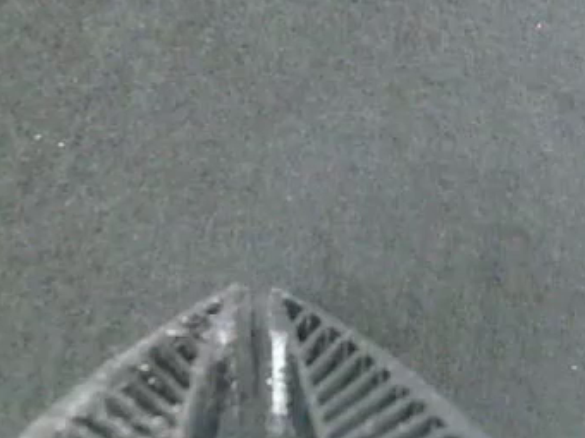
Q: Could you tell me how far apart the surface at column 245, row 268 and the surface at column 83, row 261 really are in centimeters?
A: 3.5 cm
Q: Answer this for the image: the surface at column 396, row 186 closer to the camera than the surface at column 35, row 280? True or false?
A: False
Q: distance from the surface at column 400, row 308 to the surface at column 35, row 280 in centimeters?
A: 8.2 cm
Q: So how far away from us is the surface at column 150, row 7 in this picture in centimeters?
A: 18.2 cm
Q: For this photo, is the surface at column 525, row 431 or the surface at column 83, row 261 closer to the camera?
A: The surface at column 83, row 261
